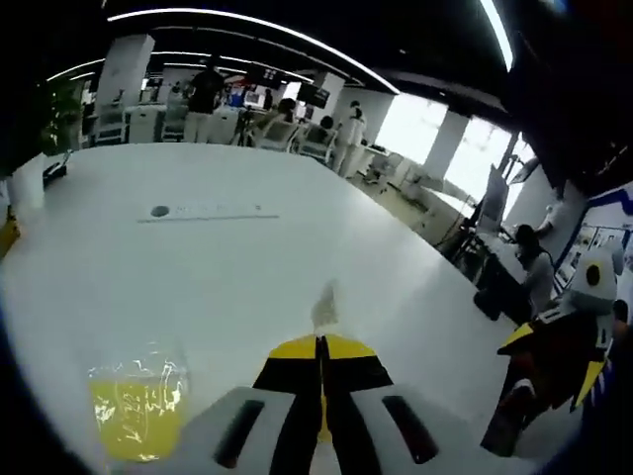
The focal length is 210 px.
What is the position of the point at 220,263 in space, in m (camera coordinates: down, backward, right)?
(0.038, -0.278, -0.146)

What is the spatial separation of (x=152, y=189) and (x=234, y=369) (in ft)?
1.415

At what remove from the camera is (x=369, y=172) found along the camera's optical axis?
14.749 ft

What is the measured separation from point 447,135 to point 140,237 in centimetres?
523.5

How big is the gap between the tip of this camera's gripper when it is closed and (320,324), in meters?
0.144

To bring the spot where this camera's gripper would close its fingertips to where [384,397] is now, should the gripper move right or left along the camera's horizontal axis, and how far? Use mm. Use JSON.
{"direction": "right", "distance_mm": 22}

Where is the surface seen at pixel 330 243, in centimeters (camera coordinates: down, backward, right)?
(1.3, -42.3, 2.0)

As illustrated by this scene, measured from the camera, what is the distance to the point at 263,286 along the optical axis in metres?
0.275

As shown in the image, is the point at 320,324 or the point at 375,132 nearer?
the point at 320,324

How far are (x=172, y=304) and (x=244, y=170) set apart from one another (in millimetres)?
516

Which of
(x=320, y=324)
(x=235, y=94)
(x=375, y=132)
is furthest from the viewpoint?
(x=375, y=132)

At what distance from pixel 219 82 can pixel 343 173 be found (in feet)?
8.780

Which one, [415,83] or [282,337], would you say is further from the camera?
[415,83]

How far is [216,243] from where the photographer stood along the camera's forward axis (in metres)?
0.308

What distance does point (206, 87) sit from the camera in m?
1.733

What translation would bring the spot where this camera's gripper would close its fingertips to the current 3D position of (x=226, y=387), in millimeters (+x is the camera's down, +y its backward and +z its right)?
(93, -23, -88)

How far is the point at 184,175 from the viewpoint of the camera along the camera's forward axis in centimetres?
46.1

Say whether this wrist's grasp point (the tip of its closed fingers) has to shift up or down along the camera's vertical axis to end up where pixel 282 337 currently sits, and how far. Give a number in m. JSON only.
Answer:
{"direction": "down", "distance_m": 0.065}

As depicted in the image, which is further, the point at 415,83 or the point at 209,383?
the point at 415,83

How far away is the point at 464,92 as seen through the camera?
8.155 feet

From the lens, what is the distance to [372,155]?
4.320 meters

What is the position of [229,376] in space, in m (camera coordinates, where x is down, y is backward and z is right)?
(0.137, -0.159, -0.090)

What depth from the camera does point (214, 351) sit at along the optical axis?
0.174 metres

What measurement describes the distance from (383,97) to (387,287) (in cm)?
628.3

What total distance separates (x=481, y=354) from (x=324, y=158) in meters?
3.237

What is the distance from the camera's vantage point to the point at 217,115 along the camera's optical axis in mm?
2204

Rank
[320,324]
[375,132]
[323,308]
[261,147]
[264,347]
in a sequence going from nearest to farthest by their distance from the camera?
[264,347] → [320,324] → [323,308] → [261,147] → [375,132]
